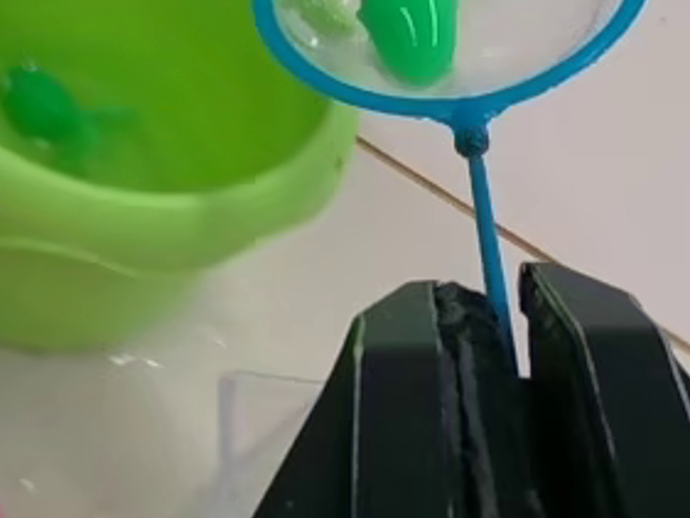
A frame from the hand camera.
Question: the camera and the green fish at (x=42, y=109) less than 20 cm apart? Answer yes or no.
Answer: no

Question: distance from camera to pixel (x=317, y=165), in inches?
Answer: approximately 8.3 in

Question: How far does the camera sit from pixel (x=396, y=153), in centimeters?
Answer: approximately 34.2 cm

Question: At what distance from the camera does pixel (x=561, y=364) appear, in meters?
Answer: approximately 0.072 m

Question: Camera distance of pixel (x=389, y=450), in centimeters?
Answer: approximately 6.5 cm

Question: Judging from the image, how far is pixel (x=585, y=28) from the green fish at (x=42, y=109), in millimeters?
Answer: approximately 163 mm

